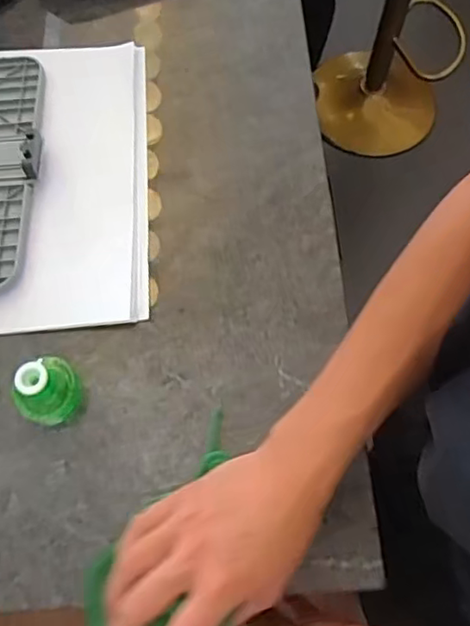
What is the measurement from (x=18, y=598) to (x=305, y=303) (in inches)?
11.10

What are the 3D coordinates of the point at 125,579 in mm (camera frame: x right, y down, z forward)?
(-66, 156, 389)

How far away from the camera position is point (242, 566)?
0.373 m

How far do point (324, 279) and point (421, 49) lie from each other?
4.189ft

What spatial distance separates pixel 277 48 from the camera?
57.3 centimetres

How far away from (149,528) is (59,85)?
397 mm

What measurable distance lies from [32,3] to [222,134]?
280 millimetres

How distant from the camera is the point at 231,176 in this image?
0.525m

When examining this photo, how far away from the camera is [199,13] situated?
58.4 cm

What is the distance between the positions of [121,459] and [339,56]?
4.989 feet

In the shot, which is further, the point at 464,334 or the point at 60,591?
the point at 60,591

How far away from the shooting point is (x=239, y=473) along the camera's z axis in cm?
40.0

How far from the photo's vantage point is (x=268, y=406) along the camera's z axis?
46.0 cm

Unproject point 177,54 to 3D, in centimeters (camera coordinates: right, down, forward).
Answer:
(-5.8, -26.0, 56.0)

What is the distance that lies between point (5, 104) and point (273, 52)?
26.7 cm

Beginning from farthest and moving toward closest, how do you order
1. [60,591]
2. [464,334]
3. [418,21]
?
[418,21] > [60,591] > [464,334]

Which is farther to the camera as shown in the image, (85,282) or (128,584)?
(85,282)

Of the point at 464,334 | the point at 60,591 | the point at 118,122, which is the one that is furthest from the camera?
the point at 118,122

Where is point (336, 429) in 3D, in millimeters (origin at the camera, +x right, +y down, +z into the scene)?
(63, 68, 387)

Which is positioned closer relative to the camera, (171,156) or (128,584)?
(128,584)

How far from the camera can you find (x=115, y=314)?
0.476m

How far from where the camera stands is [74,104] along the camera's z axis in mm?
540

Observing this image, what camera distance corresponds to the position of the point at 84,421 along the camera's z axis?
1.507 ft
